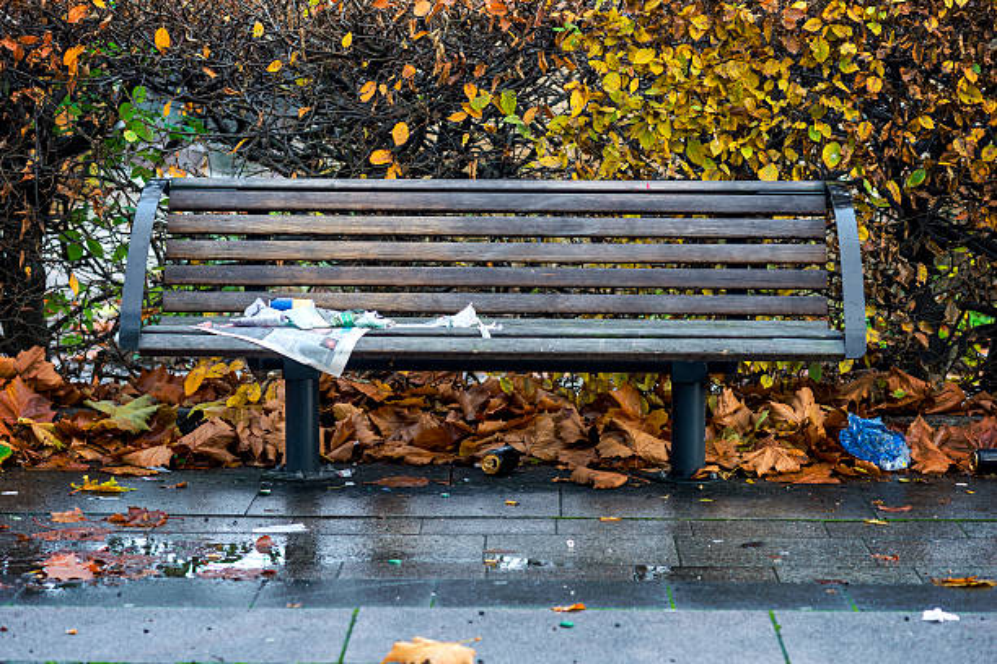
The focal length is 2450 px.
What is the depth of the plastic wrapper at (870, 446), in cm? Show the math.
Edge pixels: (839, 431), (910, 463)
Actual span ≈ 29.6 cm
Span in the image = sqrt((910 - 839)^2 + (463 - 431)^2) = 78 px
Distance = focal length * actual span / span in the image = 2450 * 29.6 / 78 = 929.7 cm
